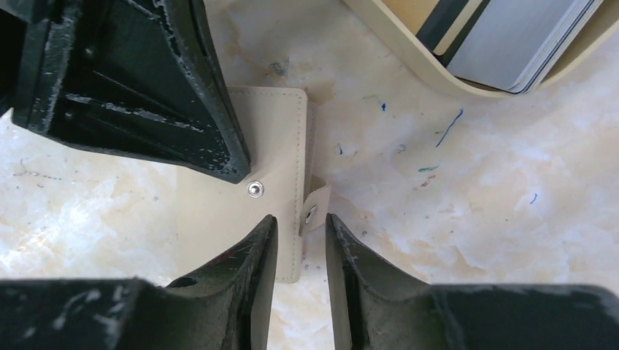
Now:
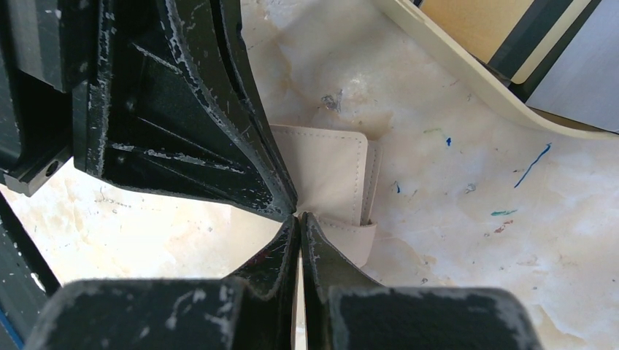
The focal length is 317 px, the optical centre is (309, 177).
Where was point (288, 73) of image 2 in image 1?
[236, 39]
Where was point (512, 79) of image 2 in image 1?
[434, 51]
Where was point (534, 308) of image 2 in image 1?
[452, 249]
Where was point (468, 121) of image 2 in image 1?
[400, 89]
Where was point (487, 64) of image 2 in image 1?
[416, 35]
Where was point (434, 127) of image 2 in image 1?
[371, 94]
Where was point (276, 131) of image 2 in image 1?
[230, 92]
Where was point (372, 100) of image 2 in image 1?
[317, 68]
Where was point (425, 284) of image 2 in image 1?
[365, 236]
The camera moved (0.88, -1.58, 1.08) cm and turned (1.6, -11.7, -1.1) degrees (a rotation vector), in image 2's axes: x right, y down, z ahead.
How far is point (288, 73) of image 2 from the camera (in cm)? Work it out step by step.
In image 1: (236, 39)
Lens distortion: small
With the camera's turn undone = (236, 39) rotated by (-1.6, 11.7, 1.1) degrees = (305, 52)
Parallax in y = 52 - 73 = -21 px
Pixels from centre = 52 - 177 = -125 px
Depth = (focal length * move down - pixels from centre * move ahead) / parallax = (317 * (-1.58) - (-125) * 1.08) / (-21) = (-500.86 - (-135)) / (-21) = -365.86 / (-21) = 17.4 cm
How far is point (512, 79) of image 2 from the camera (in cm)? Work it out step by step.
In image 1: (434, 51)
Lens distortion: small
With the camera's turn undone = (434, 51) rotated by (-1.6, 11.7, 1.1) degrees = (517, 51)
Parallax in y = 51 - 79 = -28 px
Pixels from centre = 51 - 177 = -126 px
Depth = (focal length * move down - pixels from centre * move ahead) / parallax = (317 * (-1.58) - (-126) * 1.08) / (-28) = (-500.86 - (-136.08)) / (-28) = -364.78 / (-28) = 13.0 cm
